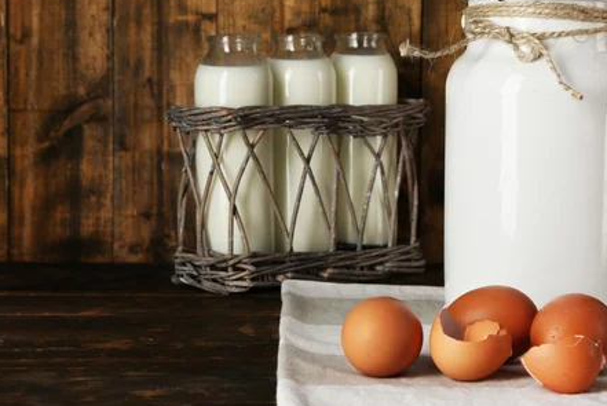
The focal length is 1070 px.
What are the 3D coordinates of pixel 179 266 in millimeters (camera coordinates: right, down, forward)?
(-147, 75, 1276)

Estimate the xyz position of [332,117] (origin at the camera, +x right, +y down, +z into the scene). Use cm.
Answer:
(3, -10, 123)

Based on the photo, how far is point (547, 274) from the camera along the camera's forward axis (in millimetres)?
1000

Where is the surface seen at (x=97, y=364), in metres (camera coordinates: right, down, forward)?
(-0.18, 0.14, 0.96)

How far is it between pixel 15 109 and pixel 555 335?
0.85 meters

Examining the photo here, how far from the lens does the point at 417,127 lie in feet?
4.20

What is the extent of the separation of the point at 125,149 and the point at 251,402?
0.64 meters

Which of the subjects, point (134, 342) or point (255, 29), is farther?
point (255, 29)

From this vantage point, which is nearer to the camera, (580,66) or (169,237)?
(580,66)

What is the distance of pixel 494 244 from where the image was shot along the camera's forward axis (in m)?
1.02

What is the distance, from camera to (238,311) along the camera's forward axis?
1158mm

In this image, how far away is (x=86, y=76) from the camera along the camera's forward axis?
1.41 m

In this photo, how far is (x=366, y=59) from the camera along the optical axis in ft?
4.23

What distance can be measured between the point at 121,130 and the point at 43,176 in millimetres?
122

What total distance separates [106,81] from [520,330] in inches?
28.9

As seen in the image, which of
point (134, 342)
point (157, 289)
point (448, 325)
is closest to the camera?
point (448, 325)

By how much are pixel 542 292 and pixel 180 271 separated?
1.50ft

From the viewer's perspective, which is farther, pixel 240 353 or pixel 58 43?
pixel 58 43

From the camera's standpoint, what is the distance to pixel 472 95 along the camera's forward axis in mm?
1016

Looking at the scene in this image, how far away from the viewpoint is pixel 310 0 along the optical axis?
4.58 feet

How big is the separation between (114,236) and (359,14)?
1.44 ft

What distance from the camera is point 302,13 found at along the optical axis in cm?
140

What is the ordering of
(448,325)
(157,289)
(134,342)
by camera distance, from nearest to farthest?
(448,325) → (134,342) → (157,289)
